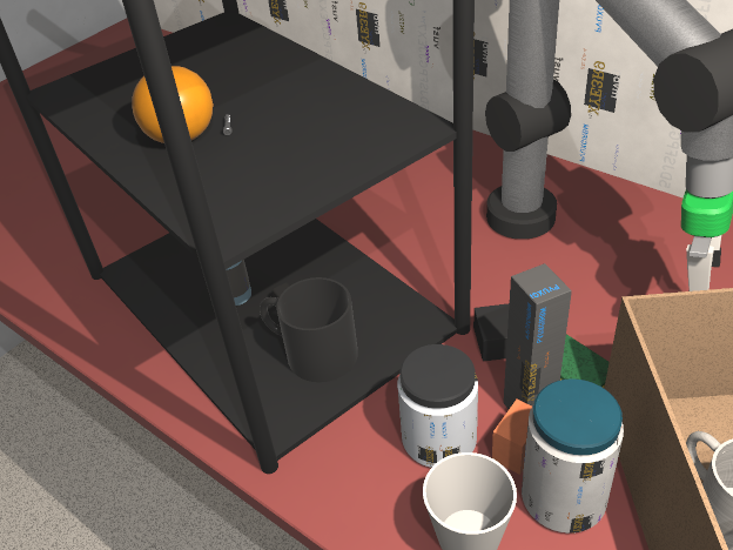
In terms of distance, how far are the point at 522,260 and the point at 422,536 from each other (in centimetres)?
44.1

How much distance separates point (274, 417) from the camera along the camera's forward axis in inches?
36.21

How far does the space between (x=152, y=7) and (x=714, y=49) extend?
0.495m

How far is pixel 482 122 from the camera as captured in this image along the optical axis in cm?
135.9

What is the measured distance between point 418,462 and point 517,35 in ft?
1.692

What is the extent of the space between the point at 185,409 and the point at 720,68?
0.682 m

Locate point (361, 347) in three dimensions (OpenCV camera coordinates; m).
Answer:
(-0.007, 0.091, 0.991)

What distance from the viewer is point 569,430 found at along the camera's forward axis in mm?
710

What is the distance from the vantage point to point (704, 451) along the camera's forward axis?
2.784 ft

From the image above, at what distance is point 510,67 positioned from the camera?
0.987 m

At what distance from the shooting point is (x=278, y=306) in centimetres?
92.5

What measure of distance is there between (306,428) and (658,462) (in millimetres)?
382

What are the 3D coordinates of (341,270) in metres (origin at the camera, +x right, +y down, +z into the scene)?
(-0.035, -0.006, 1.100)

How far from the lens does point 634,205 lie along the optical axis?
45.95 inches

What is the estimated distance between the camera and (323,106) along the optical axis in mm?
864

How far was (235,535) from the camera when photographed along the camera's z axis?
149.6cm

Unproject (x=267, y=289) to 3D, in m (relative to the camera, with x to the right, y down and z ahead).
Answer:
(-0.137, 0.020, 1.083)
